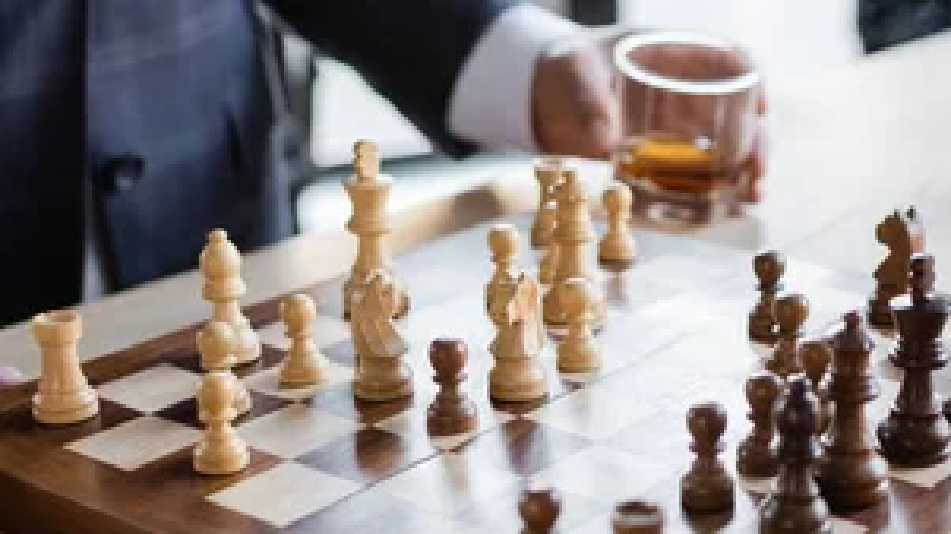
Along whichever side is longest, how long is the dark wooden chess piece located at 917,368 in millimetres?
77
